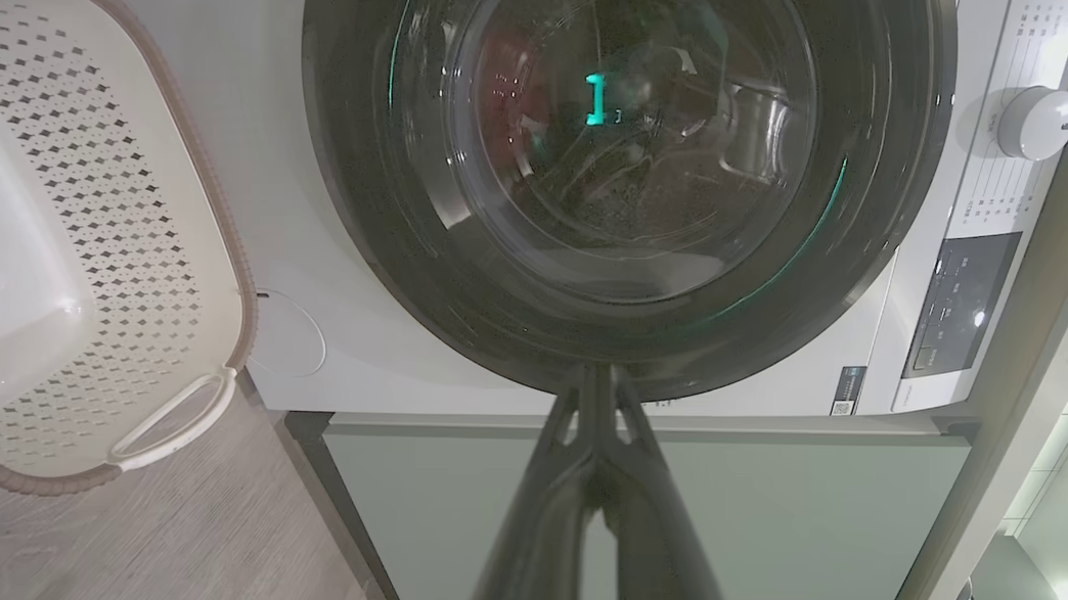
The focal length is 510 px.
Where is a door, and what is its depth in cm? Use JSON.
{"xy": [878, 170], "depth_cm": 38.9}
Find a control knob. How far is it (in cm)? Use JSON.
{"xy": [1031, 121], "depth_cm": 37.9}
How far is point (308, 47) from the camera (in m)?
0.369
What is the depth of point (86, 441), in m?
0.334
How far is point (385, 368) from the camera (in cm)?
55.6
